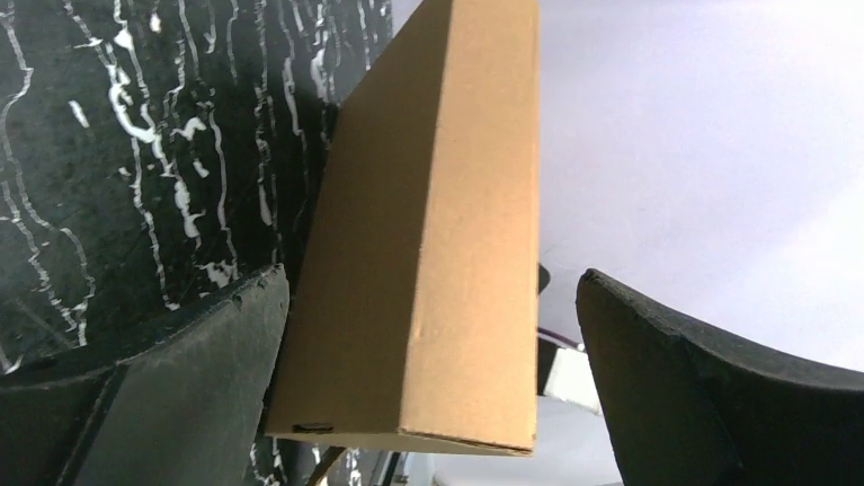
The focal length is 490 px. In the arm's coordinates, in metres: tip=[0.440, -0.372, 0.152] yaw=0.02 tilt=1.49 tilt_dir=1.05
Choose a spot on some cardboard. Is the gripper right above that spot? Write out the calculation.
Cardboard: at (409, 364)
Going straight down, the gripper lands at: (66, 278)
Offset right in the image ≈ 0.029 m
Offset up in the image ≈ -0.030 m
Image right, in the arm's axes = (cos(yaw), sin(yaw)) = (cos(0.02), sin(0.02)) = (1.000, 0.020)
Image up, in the arm's axes = (-sin(yaw), cos(yaw)) = (-0.020, 1.000)
Move = offset right * image right + offset up * image up = 0.029 * (1.000, 0.020) + (-0.030) * (-0.020, 1.000) = (0.030, -0.029) m
Target = tip + move = (0.440, -0.372) + (0.030, -0.029) = (0.470, -0.401) m
Length of the move = sqrt(0.030^2 + (-0.029)^2) = 0.042 m
Lined up (within 0.02 m)? 0.042 >= 0.02, so no
